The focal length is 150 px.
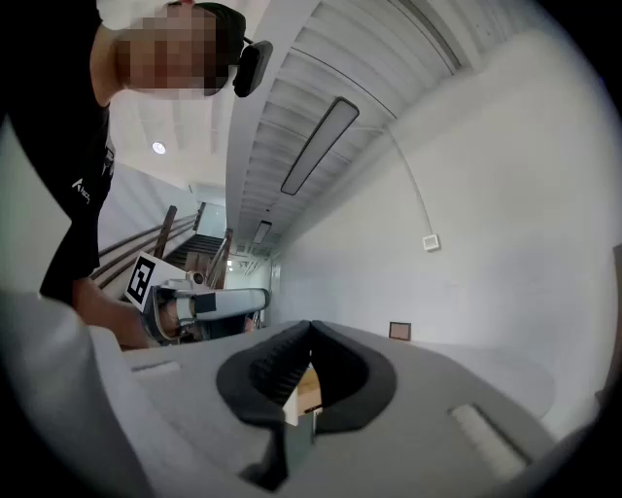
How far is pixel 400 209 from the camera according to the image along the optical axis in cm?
102.8

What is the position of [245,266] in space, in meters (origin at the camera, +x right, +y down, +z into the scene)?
(-2.234, 0.624, 4.830)

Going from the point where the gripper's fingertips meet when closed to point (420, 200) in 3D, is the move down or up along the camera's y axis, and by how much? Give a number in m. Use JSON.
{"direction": "up", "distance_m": 0.391}

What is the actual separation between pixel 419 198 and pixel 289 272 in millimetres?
2589

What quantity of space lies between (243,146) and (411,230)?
1840 millimetres

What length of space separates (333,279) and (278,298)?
2.175m

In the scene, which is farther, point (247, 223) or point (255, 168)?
point (247, 223)

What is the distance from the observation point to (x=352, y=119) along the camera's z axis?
0.911 m

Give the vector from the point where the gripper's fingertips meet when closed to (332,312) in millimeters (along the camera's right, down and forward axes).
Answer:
(257, 658, 1425)

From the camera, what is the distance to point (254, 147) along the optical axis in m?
1.539

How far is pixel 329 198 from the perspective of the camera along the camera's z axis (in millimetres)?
2072

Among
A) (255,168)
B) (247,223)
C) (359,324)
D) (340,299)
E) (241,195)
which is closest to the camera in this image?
(359,324)

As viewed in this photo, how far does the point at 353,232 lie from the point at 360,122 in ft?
3.932

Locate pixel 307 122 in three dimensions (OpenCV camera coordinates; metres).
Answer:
(-0.026, -1.314, 1.263)

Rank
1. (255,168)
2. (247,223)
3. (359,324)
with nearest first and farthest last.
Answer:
(359,324)
(255,168)
(247,223)

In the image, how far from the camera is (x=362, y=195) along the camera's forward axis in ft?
4.768

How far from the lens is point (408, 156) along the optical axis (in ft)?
3.241

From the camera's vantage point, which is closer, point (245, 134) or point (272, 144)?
point (245, 134)

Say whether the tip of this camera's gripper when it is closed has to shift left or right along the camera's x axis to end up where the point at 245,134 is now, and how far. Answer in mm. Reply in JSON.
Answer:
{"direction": "left", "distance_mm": 666}

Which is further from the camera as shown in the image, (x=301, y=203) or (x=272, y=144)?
(x=301, y=203)

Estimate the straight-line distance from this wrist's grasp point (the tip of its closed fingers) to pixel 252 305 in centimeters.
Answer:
7.3

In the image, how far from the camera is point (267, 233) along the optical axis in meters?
4.044

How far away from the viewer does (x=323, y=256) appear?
1.954 m

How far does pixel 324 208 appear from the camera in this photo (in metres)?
2.180

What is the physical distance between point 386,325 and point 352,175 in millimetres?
1629

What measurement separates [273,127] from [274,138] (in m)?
0.137

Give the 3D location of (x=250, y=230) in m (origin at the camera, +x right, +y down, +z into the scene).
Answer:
(-1.613, -0.484, 3.794)
